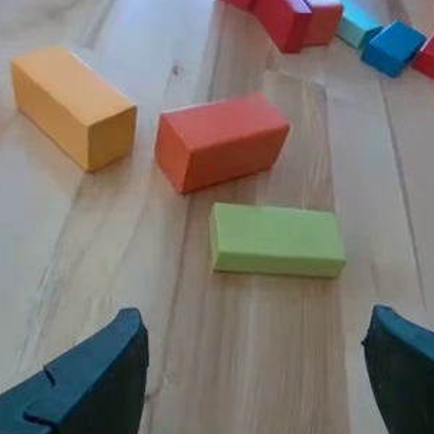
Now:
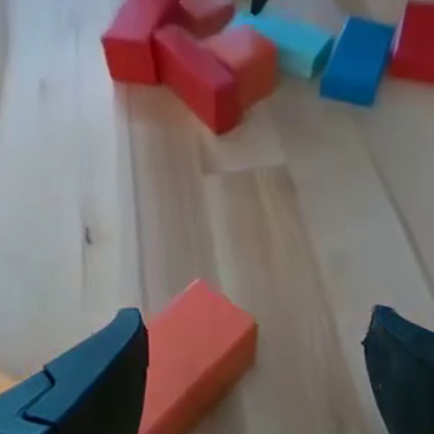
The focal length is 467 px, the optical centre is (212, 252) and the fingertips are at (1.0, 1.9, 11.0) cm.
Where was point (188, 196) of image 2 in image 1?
[253, 76]
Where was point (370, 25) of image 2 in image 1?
[409, 29]
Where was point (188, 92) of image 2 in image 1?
[270, 21]
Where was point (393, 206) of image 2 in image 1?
[390, 134]
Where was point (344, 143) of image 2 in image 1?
[368, 90]
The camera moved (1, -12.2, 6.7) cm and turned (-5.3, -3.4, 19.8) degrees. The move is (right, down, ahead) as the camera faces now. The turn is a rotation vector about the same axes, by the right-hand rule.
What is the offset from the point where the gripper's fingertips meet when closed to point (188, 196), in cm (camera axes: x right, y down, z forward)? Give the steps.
In image 1: (253, 76)
Lens distortion: small
With the camera's turn undone = (253, 76) rotated by (5.3, 3.4, -19.8) degrees = (210, 16)
Shift in y = 16 - 196 = -180 px
Pixels from centre = 16 - 252 = -236 px
Depth = (focal length * move down - pixels from centre * move ahead) / shift = (467 * (-12.2) - (-236) * 6.7) / (-180) = (-5697.4 - (-1581.2)) / (-180) = -4116.2 / (-180) = 22.9 cm
Right of the camera = (x - centre x) * depth / focal length = (188 - 212) * 22.9 / 467 = -1.2 cm
Down from the camera = (y - centre y) * depth / focal length = (196 - 252) * 22.9 / 467 = -2.7 cm
Offset = (right, down, depth) - fingertips = (-1.2, -2.7, 22.9) - (1.0, 1.9, 11.0) = (-2.2, -4.6, 11.9) cm
Is that point where the fingertips would close? no
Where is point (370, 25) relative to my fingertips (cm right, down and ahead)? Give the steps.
In image 1: (409, 29)
Lens distortion: small
With the camera's turn undone = (409, 29) rotated by (5.3, 3.4, -19.8) degrees = (351, -96)
Shift in y = -96 - 25 = -121 px
Pixels from centre = -96 - 252 = -348 px
Depth = (focal length * move down - pixels from centre * move ahead) / shift = (467 * (-12.2) - (-348) * 6.7) / (-121) = (-5697.4 - (-2331.6)) / (-121) = -3365.8 / (-121) = 27.8 cm
Right of the camera: about 9.5 cm
Down from the camera: about -13.8 cm
Offset = (right, down, depth) - fingertips = (9.5, -13.8, 27.8) - (1.0, 1.9, 11.0) = (8.5, -15.7, 16.8) cm
Is that point where the fingertips would close? no
